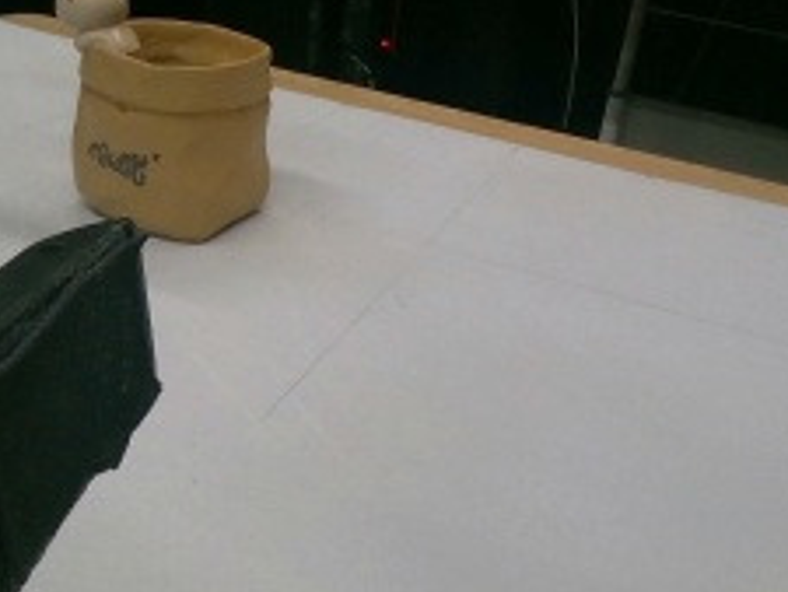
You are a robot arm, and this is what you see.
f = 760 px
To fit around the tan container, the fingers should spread 0.078 m.
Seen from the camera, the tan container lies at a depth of 0.294 m.
